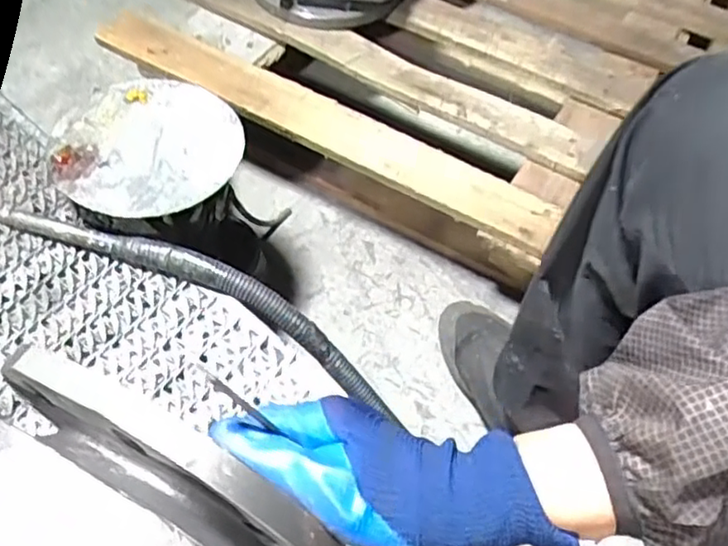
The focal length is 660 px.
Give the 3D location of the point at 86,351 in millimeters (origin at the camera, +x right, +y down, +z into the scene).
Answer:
(-221, 62, 529)

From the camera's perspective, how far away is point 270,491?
278 mm

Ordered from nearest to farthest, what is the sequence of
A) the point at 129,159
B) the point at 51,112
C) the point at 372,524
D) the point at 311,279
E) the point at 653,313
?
the point at 372,524 < the point at 653,313 < the point at 129,159 < the point at 311,279 < the point at 51,112

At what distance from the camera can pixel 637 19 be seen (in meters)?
0.950

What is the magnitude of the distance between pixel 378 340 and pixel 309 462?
49.2cm

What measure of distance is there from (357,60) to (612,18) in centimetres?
43.1

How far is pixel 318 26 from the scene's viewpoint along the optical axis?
830mm

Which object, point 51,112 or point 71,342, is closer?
point 71,342

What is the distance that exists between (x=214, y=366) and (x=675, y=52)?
76.2cm

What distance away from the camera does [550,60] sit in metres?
0.877

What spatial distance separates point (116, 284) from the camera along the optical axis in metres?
0.562

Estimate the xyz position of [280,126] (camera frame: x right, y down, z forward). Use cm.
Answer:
(-9.7, -16.9, 76.7)

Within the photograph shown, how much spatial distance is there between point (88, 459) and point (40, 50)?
872mm

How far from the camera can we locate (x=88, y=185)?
558mm

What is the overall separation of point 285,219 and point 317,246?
54 mm

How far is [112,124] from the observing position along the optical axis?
0.600 metres

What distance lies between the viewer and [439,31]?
0.897 metres

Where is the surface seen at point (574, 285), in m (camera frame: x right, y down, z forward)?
(0.155, 0.009, 0.488)

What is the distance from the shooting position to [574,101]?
88.3 cm

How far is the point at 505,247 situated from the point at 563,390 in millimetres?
242

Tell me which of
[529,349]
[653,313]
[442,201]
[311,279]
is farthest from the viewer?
[311,279]

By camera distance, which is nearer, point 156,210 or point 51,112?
point 156,210

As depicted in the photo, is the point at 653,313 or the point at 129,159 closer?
the point at 653,313
